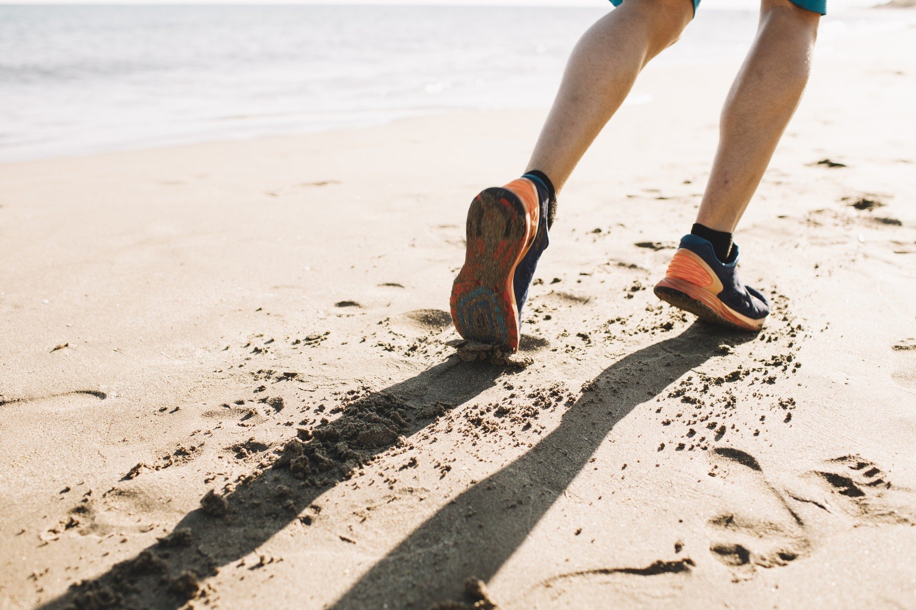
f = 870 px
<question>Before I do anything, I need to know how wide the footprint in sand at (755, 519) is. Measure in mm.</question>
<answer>It measures about 111 millimetres.</answer>
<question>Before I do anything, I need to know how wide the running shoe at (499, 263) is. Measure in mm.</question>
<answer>It measures about 114 millimetres.</answer>
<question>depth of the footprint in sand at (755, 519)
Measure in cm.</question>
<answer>114.1 centimetres, roughly.</answer>
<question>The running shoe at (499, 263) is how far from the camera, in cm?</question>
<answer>Roughly 137.3 centimetres.</answer>
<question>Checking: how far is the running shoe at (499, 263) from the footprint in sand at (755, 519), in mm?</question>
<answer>About 527 millimetres.</answer>
